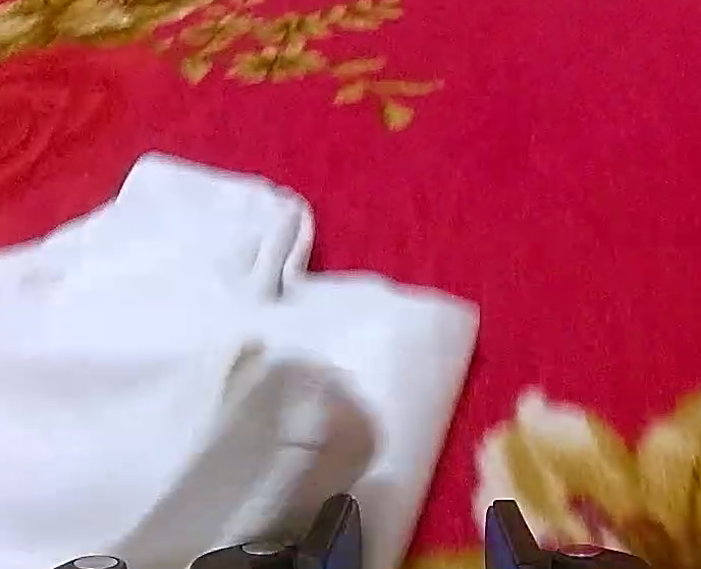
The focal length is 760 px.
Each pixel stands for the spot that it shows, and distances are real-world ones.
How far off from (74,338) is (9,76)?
1.062 feet

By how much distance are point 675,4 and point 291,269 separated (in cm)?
26.9

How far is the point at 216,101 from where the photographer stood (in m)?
0.367

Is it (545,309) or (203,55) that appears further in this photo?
(203,55)

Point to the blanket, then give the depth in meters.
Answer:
[687, 112], 0.292 meters

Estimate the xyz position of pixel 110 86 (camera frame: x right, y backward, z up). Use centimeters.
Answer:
(-13.8, -41.3, 11.4)

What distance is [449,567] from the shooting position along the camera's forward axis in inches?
7.04

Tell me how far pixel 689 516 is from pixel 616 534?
2.0 centimetres

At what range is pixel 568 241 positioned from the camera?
0.823ft

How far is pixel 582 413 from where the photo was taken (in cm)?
20.2

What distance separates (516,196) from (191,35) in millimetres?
257

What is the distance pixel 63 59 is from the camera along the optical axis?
46.4 centimetres

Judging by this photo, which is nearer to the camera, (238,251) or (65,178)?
(238,251)

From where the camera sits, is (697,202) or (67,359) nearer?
(67,359)

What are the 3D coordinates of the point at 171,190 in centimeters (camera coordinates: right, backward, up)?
(-6.8, -28.5, 3.6)

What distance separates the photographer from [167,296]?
237 millimetres

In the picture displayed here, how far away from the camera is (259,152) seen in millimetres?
325

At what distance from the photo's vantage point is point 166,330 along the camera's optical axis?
0.218 meters
